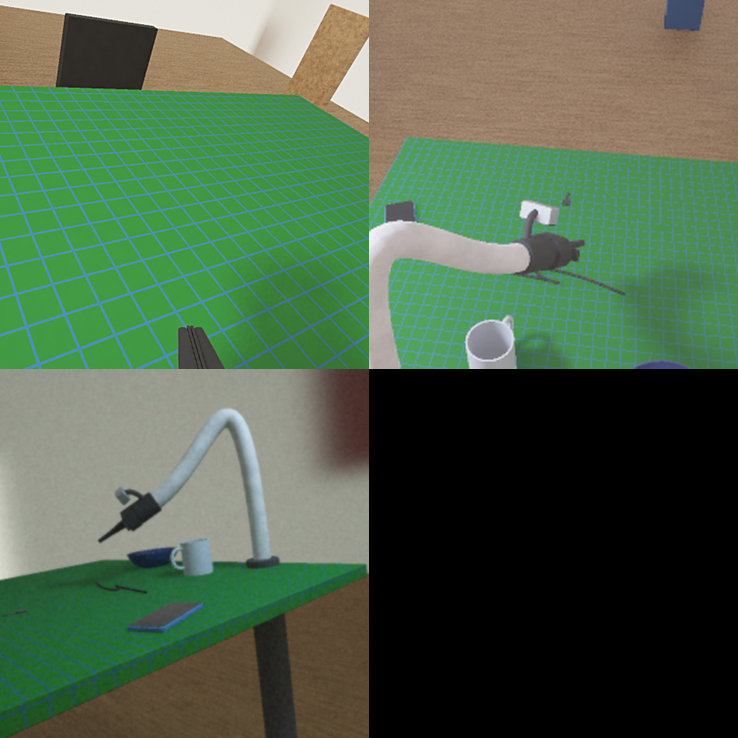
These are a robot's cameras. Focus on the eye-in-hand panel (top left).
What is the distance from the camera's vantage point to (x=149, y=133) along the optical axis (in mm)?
496

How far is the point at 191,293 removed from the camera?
0.29 metres

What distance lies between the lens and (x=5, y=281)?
0.797ft

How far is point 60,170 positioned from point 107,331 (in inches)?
7.32

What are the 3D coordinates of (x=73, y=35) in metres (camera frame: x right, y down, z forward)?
(-0.680, -0.913, 2.128)

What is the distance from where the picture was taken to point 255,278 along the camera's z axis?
0.34 meters

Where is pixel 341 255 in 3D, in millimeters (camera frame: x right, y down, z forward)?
(168, 77, 411)

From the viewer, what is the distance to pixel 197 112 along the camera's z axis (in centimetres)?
61.3

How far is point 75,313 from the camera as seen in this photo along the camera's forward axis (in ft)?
0.80

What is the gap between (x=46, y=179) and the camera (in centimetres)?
34.6

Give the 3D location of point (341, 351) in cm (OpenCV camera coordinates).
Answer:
(12.4, 13.3, 30.2)

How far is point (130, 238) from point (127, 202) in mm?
51

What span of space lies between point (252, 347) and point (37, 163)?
26.4cm

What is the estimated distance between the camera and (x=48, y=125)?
1.400 feet

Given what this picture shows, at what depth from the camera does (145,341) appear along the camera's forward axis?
0.25 metres
